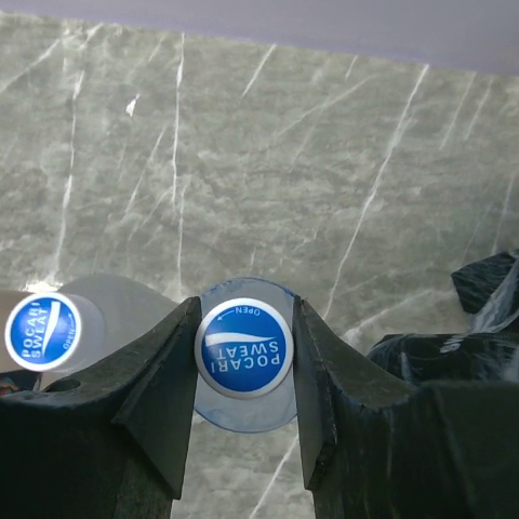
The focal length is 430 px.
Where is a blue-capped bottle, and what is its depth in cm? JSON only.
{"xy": [244, 341], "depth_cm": 12.2}
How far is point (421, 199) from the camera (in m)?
0.380
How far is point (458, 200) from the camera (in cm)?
37.9
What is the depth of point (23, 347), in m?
0.153
